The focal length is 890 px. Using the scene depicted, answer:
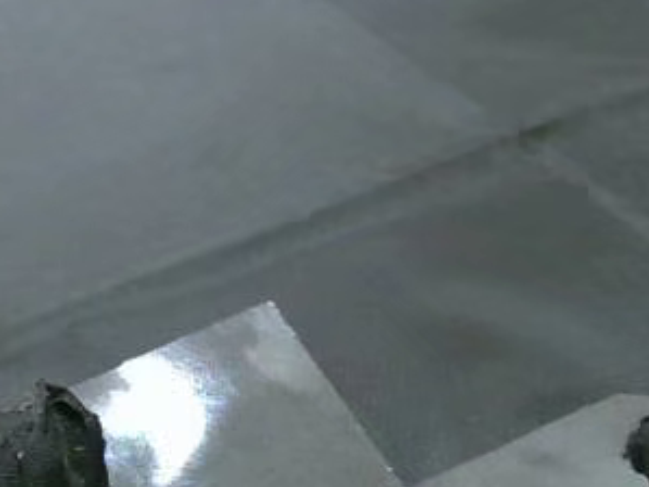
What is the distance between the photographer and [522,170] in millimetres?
207

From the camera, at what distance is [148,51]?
26.4cm

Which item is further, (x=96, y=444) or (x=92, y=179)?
(x=92, y=179)

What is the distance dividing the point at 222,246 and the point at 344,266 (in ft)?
0.091

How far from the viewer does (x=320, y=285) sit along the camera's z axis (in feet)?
0.590

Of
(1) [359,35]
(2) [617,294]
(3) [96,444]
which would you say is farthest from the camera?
(1) [359,35]

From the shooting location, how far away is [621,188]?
200 millimetres

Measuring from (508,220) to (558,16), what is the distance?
3.77 inches

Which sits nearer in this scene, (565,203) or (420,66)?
(565,203)

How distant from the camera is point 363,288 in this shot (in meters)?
0.179

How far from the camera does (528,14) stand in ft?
0.870

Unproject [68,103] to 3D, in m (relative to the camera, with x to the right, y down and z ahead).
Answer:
(-0.070, -0.038, 0.243)

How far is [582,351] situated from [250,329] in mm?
63

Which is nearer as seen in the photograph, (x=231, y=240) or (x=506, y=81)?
(x=231, y=240)

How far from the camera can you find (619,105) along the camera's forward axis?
22.5 cm

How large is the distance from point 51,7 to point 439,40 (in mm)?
126

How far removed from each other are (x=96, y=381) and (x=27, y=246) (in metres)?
0.048

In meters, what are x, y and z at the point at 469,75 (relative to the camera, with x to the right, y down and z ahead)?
(0.039, -0.045, 0.242)

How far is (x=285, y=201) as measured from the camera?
20.4 cm

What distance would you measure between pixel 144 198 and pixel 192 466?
81 millimetres

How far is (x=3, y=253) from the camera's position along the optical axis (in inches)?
7.65

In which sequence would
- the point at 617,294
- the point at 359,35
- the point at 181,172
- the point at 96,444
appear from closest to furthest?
the point at 96,444
the point at 617,294
the point at 181,172
the point at 359,35

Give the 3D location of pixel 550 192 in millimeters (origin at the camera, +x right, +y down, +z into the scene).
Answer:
(51, -11, 201)
